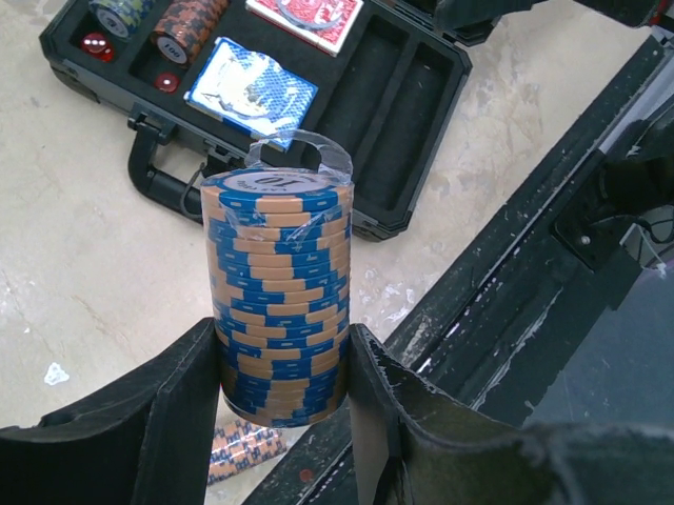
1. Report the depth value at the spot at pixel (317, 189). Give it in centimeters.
10.8
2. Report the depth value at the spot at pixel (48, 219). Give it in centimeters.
36.4
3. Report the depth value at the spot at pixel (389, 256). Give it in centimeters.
44.5
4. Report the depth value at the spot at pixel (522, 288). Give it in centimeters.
47.5
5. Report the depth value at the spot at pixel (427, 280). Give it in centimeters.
45.2
